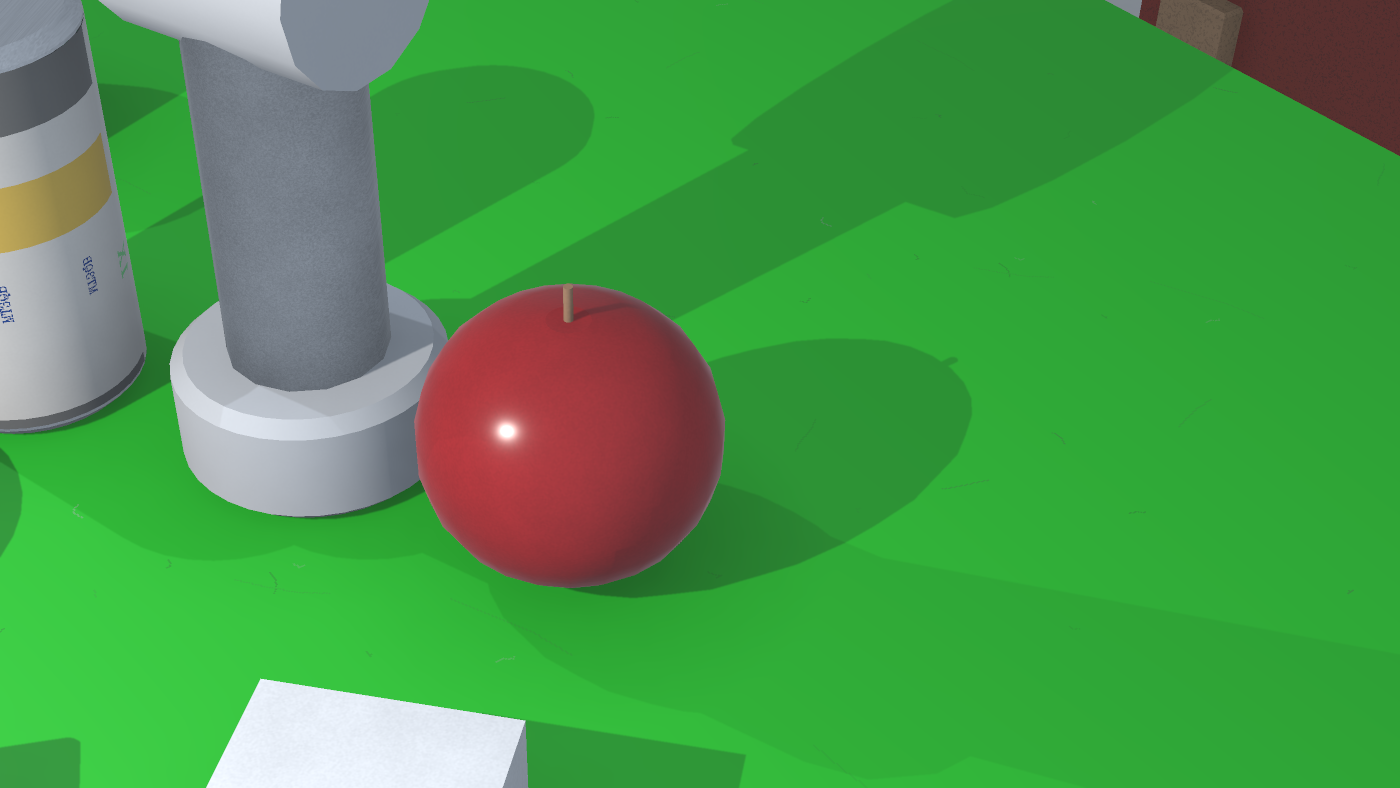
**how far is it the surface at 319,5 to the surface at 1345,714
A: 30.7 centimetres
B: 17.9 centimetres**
A: 30.7 centimetres

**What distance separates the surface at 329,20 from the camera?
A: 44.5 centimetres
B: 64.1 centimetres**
A: 44.5 centimetres

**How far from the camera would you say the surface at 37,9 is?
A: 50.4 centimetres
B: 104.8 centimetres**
A: 50.4 centimetres

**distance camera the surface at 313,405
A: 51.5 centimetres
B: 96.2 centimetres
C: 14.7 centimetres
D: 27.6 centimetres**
A: 51.5 centimetres

